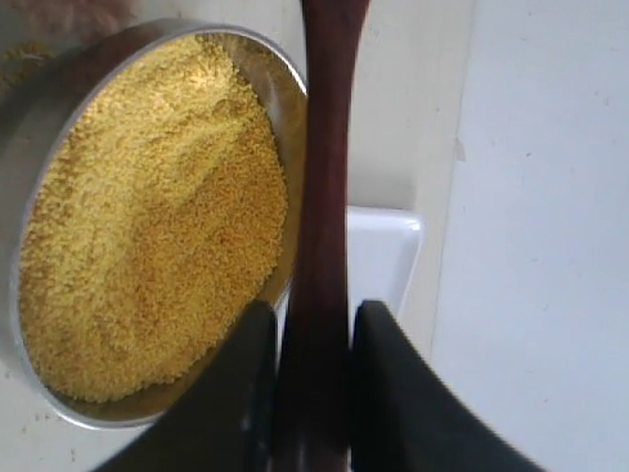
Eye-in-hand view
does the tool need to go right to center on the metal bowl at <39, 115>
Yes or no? No.
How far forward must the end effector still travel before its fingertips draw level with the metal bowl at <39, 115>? Something like 65 mm.
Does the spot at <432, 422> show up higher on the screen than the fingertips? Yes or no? No.
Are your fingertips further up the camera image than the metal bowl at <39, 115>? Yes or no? No.
